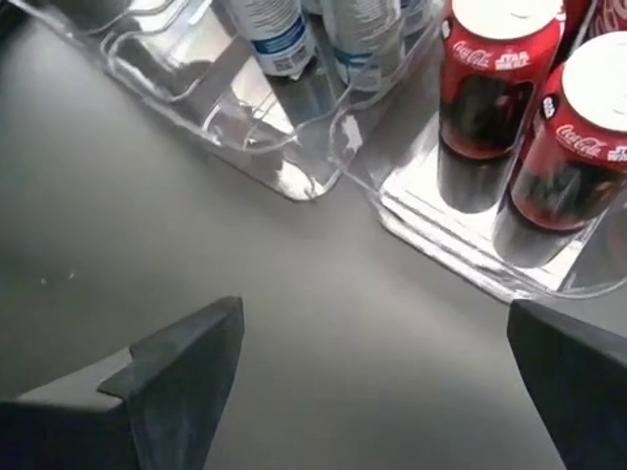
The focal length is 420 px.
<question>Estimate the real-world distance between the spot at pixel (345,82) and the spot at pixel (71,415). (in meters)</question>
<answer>Around 0.357 metres.</answer>
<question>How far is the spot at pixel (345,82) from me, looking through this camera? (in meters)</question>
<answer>Around 0.368 metres.</answer>
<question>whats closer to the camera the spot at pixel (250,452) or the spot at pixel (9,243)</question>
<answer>The spot at pixel (250,452).</answer>
